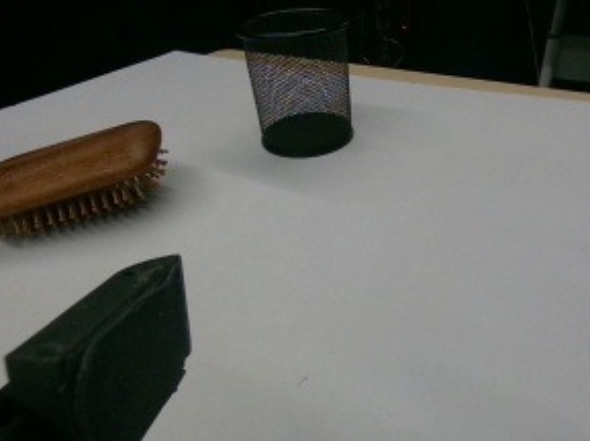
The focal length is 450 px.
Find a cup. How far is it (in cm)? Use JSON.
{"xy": [301, 86], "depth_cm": 33.5}
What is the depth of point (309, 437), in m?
0.18
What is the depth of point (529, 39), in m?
1.67
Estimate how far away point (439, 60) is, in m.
2.00
